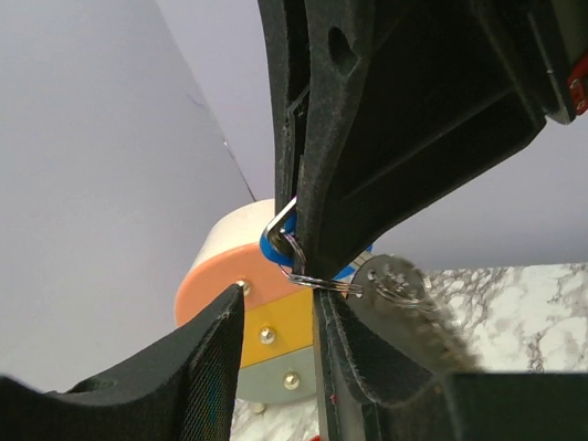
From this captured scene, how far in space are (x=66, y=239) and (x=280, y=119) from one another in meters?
0.65

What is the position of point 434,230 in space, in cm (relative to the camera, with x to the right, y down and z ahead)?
(24.6, 1.8, 83.1)

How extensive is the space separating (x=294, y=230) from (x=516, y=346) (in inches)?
21.96

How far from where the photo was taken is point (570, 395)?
3.2cm

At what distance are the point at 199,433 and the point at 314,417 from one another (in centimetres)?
59.6

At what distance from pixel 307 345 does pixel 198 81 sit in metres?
0.55

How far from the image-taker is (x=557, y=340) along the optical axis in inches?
22.58

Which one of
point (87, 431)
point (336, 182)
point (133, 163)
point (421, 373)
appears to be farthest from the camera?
point (133, 163)

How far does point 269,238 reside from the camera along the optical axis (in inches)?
5.49

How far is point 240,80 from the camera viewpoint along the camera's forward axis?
86.5 cm

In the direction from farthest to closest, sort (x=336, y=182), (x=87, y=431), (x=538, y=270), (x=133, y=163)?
(x=133, y=163), (x=538, y=270), (x=336, y=182), (x=87, y=431)

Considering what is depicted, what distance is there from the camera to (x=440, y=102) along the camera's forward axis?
0.12 meters

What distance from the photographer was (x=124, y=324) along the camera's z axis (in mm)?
746

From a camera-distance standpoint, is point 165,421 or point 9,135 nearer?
point 165,421

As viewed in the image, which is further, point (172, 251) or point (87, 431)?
point (172, 251)

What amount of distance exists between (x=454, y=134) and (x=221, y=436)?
96mm

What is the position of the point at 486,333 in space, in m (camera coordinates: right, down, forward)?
(0.261, 0.152, 0.636)

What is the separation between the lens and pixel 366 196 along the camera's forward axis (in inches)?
5.20

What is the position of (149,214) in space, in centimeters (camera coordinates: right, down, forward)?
(-24.1, -0.9, 80.5)

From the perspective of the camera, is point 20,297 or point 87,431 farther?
point 20,297

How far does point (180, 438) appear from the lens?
0.07 metres

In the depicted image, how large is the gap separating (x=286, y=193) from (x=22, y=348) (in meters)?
0.63

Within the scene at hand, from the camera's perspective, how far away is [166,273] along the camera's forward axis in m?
0.82
